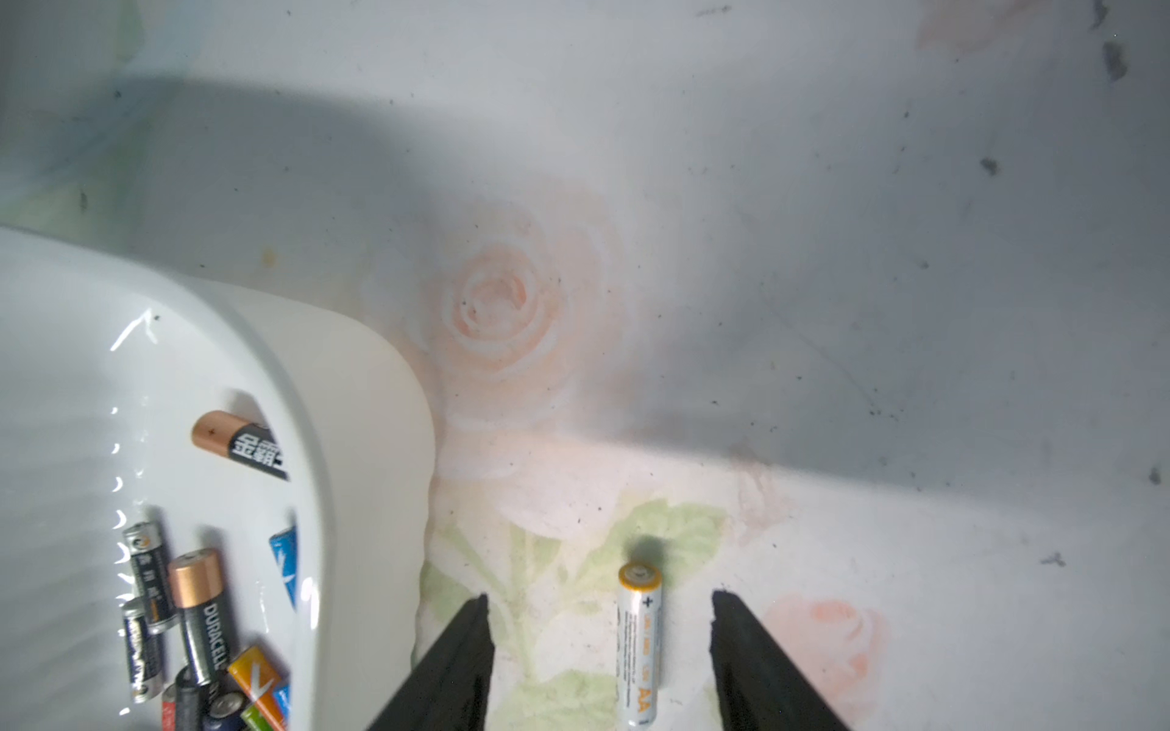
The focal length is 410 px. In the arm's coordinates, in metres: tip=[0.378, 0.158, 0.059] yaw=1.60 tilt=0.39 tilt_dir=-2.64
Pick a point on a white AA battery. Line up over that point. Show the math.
White AA battery: pixel (640, 580)
Spot straight below the gripper: (615, 517)
Gap right in the picture ≈ 0.009 m
Gap up in the picture ≈ -0.015 m
Picture right, in the arm's axes = (cos(yaw), sin(yaw)) = (cos(1.60), sin(1.60)) = (-0.029, 1.000)
Picture up, in the arm's axes = (-sin(yaw), cos(yaw)) = (-1.000, -0.029)
Move = gap right × picture right + gap up × picture up = 0.009 × (-0.029, 1.000) + (-0.015) × (-1.000, -0.029) = (0.015, 0.009) m
New position = tip + move = (0.378, 0.158) + (0.015, 0.009) = (0.393, 0.167) m
Length of the move = √(0.015² + 0.009²) = 0.017 m
Lined up already (within 0.02 m)? 0.017 < 0.02, so yes
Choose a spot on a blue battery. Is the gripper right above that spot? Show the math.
Blue battery: pixel (282, 541)
Spot straight below the gripper: (615, 517)
Gap right in the picture ≈ -0.126 m
Gap up in the picture ≈ -0.016 m
Picture right, in the arm's axes = (cos(yaw), sin(yaw)) = (cos(1.60), sin(1.60)) = (-0.029, 1.000)
Picture up, in the arm's axes = (-sin(yaw), cos(yaw)) = (-1.000, -0.029)
Move = gap right × picture right + gap up × picture up = -0.126 × (-0.029, 1.000) + (-0.016) × (-1.000, -0.029) = (0.020, -0.126) m
New position = tip + move = (0.378, 0.158) + (0.020, -0.126) = (0.398, 0.032) m
Length of the move = √(0.020² + (-0.126)²) = 0.128 m
Lined up (within 0.02 m)? 0.128 ≥ 0.02, so no
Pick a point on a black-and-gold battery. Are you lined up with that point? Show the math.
Black-and-gold battery: pixel (197, 577)
Spot straight below the gripper: (615, 517)
Gap right in the picture ≈ -0.166 m
Gap up in the picture ≈ -0.034 m
Picture right, in the arm's axes = (cos(yaw), sin(yaw)) = (cos(1.60), sin(1.60)) = (-0.029, 1.000)
Picture up, in the arm's axes = (-sin(yaw), cos(yaw)) = (-1.000, -0.029)
Move = gap right × picture right + gap up × picture up = -0.166 × (-0.029, 1.000) + (-0.034) × (-1.000, -0.029) = (0.039, -0.165) m
New position = tip + move = (0.378, 0.158) + (0.039, -0.165) = (0.417, -0.007) m
Length of the move = √(0.039² + (-0.165)²) = 0.170 m
Lined up (within 0.02 m)? 0.170 ≥ 0.02, so no
